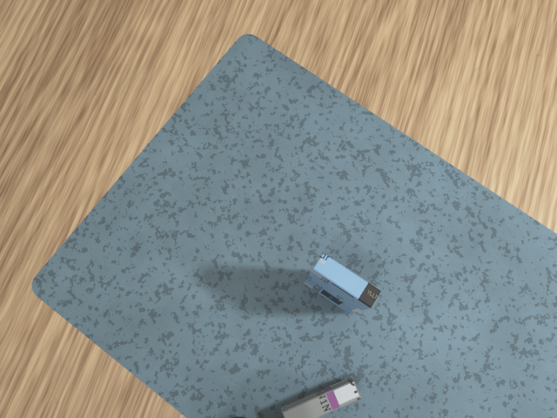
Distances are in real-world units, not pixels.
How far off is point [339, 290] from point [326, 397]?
3 in
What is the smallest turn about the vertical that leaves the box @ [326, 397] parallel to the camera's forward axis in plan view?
66 deg
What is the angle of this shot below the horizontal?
76 deg
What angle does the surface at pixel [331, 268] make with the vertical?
90 deg
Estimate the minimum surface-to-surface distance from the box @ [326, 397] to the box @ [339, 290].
2 in
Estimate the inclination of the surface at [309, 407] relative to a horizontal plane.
0 deg
